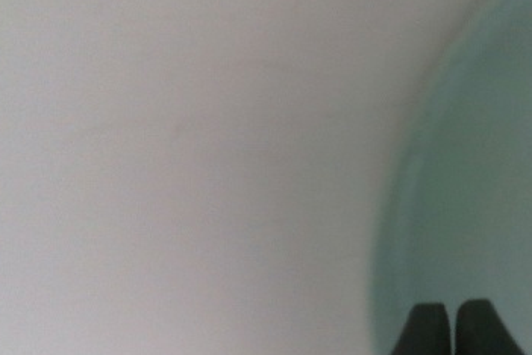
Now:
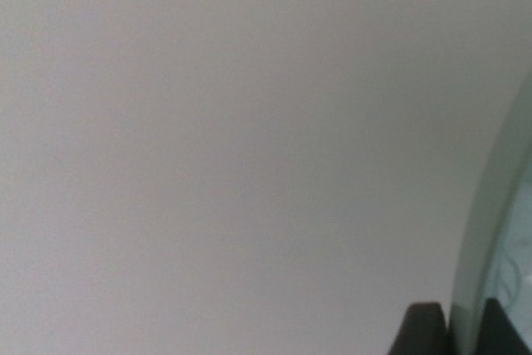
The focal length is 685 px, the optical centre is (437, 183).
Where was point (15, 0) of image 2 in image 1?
out of view
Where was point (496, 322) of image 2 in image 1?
on the gripper
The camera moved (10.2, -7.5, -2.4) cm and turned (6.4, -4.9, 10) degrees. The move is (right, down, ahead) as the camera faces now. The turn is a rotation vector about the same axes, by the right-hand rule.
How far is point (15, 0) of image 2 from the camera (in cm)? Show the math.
In image 1: out of view, so can't triangulate
Depth by eye ≈ 16.6 cm
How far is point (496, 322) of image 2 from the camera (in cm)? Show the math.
In image 1: it moves with the camera, so can't triangulate
Depth by eye ≈ 10.8 cm
